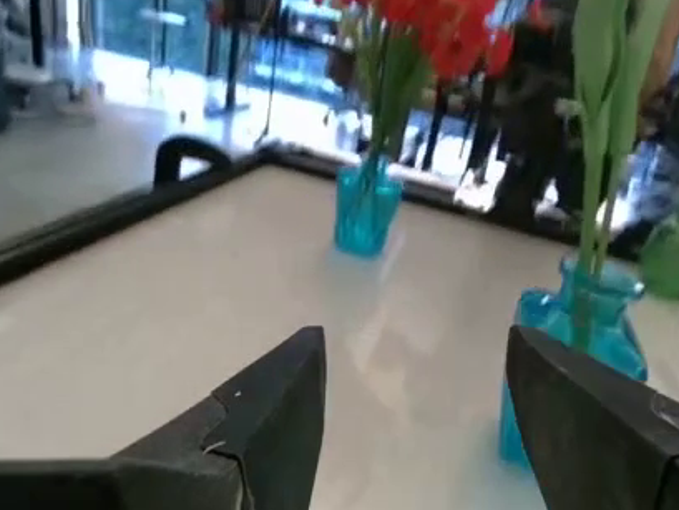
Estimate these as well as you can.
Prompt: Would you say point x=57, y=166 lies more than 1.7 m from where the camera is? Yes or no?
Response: yes

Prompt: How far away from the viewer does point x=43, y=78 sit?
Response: around 4.04 m

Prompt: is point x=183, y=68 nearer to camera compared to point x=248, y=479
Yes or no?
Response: no

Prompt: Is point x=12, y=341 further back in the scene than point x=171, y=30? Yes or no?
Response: no

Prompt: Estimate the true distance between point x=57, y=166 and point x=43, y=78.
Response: around 1.47 m

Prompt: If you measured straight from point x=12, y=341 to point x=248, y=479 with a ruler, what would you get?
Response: around 0.36 m

